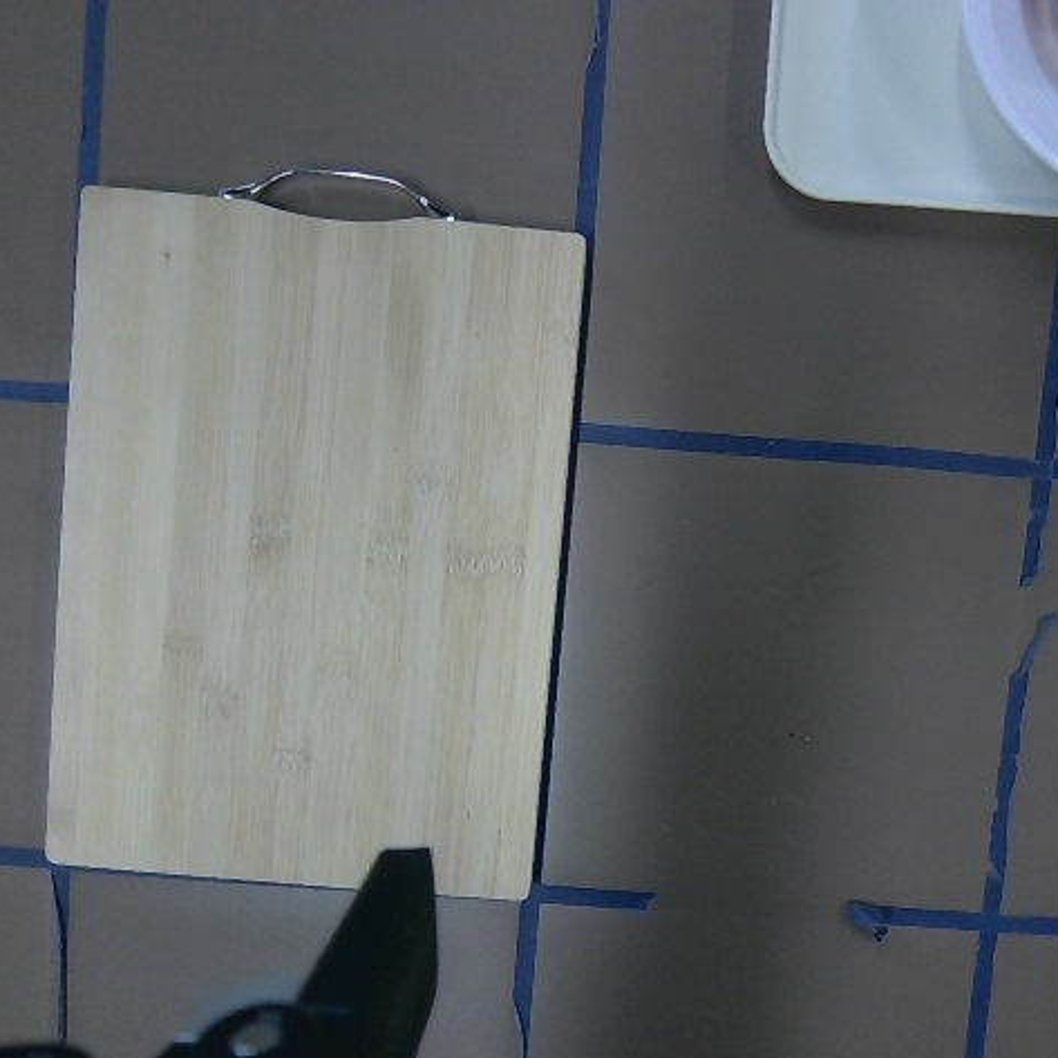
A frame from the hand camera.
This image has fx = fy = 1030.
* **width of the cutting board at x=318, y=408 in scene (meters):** 0.244
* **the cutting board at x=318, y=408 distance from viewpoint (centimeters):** 50.3
